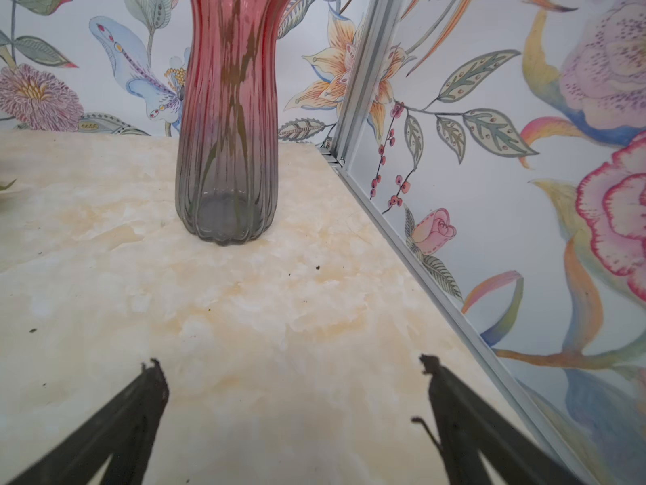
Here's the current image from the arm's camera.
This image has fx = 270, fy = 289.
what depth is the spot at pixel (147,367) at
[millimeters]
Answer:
170
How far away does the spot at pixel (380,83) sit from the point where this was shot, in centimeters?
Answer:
45.8
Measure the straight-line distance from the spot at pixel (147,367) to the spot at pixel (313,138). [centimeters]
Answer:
45.4
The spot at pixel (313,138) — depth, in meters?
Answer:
0.525
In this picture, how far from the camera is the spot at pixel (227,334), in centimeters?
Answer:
20.2
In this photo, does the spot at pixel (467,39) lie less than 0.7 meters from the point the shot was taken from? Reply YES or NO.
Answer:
YES
